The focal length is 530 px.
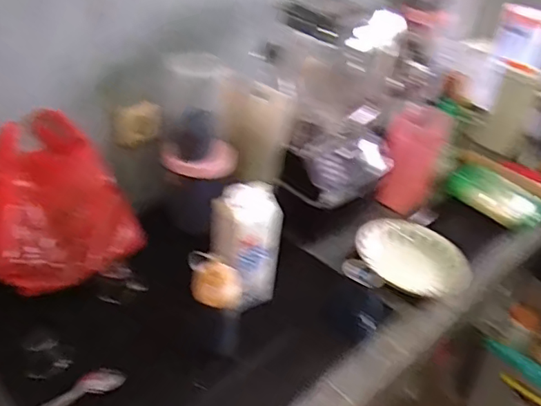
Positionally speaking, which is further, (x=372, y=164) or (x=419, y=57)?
(x=419, y=57)

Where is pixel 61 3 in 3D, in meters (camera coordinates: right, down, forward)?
(-0.342, -0.326, 0.866)

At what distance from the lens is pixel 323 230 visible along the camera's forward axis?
1.233 meters

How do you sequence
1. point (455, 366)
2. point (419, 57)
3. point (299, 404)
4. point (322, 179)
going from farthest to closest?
point (455, 366) → point (419, 57) → point (322, 179) → point (299, 404)

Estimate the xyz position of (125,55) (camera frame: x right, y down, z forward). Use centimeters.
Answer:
(-29.2, -29.6, 106.4)

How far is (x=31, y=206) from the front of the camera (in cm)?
94.2

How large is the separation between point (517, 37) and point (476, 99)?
28.9cm

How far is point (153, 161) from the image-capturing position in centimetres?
111.2

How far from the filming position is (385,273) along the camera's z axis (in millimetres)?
1050

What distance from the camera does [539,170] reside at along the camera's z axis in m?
1.620

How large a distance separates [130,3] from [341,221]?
0.657m

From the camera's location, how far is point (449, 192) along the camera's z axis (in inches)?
54.18

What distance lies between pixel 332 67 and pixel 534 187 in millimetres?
710

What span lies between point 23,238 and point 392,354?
0.701m

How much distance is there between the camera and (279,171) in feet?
3.719

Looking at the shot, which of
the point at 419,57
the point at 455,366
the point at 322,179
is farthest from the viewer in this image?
the point at 455,366

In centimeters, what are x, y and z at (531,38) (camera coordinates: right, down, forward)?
(84.5, -53.3, 173.6)

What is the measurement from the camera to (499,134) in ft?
5.254

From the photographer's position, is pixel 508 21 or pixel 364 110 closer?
pixel 364 110

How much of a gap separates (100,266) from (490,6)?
1779 mm

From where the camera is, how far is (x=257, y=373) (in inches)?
34.73

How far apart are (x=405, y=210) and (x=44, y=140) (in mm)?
827

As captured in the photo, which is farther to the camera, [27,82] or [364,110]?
[364,110]
